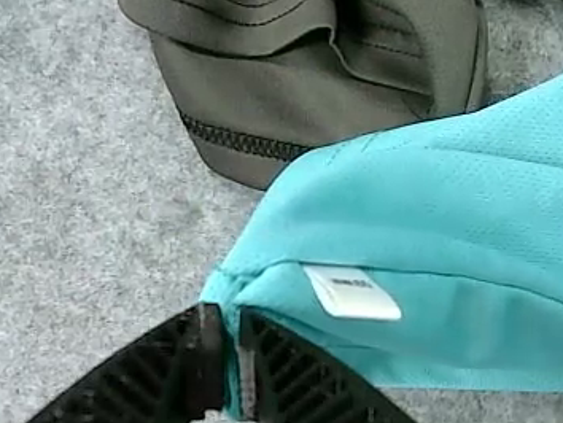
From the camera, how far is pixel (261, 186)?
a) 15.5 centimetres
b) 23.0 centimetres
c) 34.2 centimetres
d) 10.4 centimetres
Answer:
b)
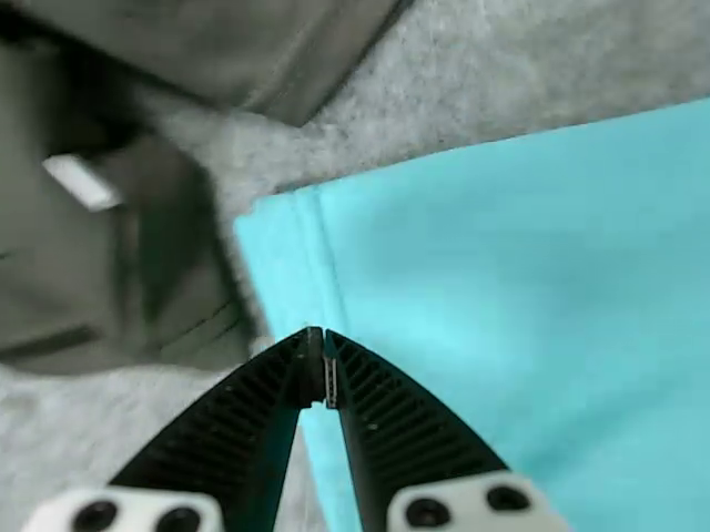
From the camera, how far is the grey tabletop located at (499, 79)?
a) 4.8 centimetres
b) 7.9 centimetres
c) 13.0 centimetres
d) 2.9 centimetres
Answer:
c)
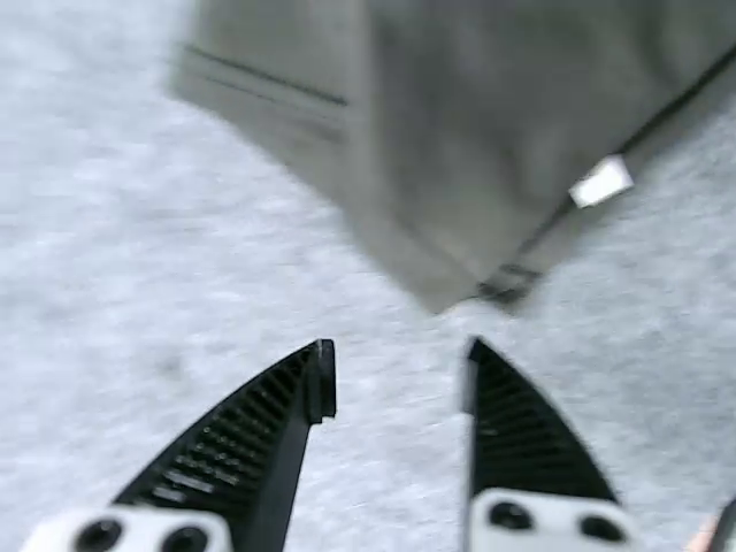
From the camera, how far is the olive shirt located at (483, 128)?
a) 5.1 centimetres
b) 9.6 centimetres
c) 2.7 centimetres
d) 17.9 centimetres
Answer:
d)
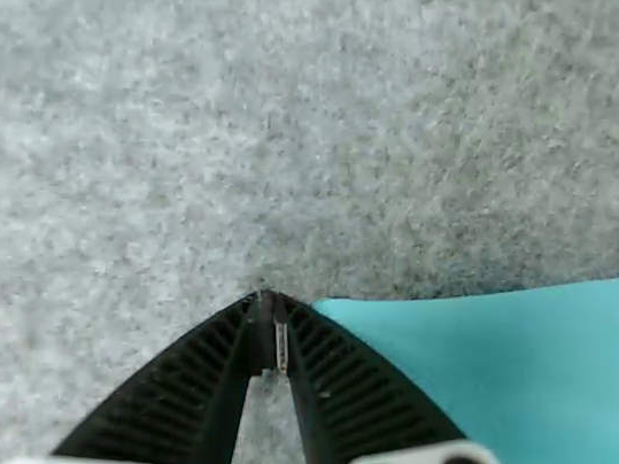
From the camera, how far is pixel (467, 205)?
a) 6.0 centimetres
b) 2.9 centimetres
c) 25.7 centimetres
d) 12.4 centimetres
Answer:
d)
